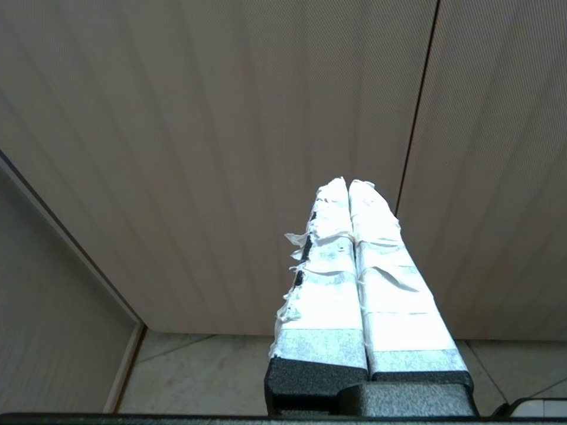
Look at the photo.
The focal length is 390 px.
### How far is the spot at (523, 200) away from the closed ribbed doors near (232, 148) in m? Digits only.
0.316

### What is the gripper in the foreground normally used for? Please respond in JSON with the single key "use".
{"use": "grasping and holding objects"}

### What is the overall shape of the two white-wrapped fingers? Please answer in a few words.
Long and tapered

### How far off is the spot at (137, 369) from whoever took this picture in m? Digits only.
0.762

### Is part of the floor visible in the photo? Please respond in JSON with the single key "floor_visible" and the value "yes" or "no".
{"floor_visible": "yes"}

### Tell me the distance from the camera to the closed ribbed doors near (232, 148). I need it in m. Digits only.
0.384

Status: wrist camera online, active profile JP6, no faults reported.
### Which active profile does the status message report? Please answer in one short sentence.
The active profile is JP6.

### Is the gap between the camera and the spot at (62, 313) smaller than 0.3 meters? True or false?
False

